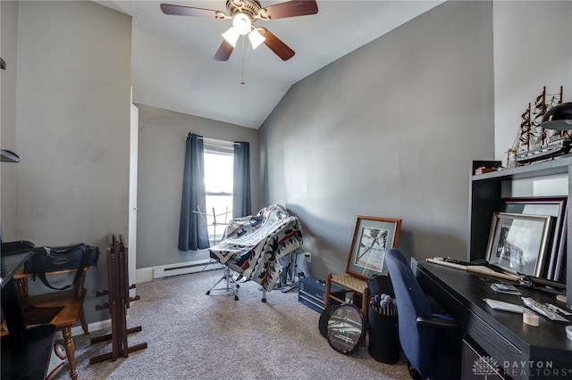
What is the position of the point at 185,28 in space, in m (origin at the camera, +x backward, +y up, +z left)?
(-2.43, 1.67, 1.03)

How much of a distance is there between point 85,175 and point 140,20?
163 centimetres

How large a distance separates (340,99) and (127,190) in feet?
8.40

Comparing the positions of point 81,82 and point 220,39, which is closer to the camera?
point 81,82

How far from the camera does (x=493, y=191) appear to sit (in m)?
1.60

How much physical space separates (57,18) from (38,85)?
615mm

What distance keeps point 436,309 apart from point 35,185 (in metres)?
3.19

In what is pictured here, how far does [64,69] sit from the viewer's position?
2.07 m

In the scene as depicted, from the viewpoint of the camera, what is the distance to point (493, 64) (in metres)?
1.67

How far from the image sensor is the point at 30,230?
1.96m

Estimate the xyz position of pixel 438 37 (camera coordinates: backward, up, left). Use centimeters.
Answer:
(-200, 129, -129)

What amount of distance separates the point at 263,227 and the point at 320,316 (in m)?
1.39

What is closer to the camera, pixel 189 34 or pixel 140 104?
pixel 189 34

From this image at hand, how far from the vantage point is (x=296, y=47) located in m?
2.68

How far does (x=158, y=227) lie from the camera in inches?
140

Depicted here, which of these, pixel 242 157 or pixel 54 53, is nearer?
pixel 54 53

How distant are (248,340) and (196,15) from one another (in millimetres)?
2647

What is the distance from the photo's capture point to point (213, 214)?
3.93 m

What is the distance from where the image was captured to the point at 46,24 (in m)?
1.99

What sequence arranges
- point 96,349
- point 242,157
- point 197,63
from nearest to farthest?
1. point 96,349
2. point 197,63
3. point 242,157

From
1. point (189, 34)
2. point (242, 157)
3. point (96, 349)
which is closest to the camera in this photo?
point (96, 349)

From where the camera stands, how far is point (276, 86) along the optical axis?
364 cm

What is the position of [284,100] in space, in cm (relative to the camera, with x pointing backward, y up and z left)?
(-384, 145, 2)
